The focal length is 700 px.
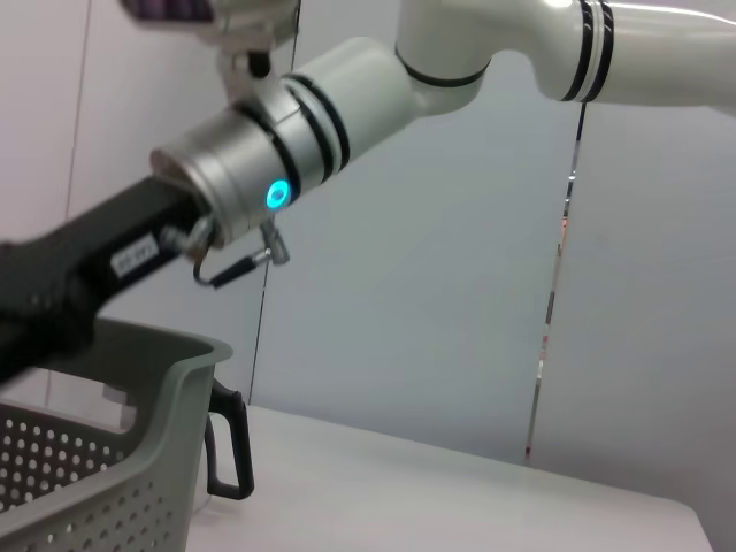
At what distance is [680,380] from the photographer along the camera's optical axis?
876mm

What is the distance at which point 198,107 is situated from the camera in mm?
780

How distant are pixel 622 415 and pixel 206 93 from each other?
2.097 ft

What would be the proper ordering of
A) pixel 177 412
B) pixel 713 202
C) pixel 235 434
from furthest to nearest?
pixel 713 202 → pixel 235 434 → pixel 177 412

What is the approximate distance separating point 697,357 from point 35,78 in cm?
78.3

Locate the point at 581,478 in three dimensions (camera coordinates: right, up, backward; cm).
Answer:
(28.3, -25.3, -90.2)

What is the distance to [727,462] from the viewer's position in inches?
33.98

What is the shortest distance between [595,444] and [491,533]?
12.33 inches

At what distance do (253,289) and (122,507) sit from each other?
68.2 centimetres

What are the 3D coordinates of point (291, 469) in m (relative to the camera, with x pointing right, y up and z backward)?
(-0.071, -0.198, -0.734)

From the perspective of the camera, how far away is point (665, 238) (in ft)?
2.887

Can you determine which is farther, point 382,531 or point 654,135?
point 654,135

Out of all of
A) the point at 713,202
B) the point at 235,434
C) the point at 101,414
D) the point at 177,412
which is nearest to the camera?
the point at 177,412

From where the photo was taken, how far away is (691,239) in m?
0.874

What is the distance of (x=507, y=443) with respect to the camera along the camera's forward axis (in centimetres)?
92.0

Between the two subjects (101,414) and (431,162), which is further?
(431,162)

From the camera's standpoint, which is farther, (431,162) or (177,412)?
(431,162)

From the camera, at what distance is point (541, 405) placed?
2.990 feet

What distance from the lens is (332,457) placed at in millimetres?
794

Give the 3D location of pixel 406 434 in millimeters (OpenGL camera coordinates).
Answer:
(63, -206, -943)

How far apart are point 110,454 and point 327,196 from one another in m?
0.608

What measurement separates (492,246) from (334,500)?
409 millimetres

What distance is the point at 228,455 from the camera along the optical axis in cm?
73.9
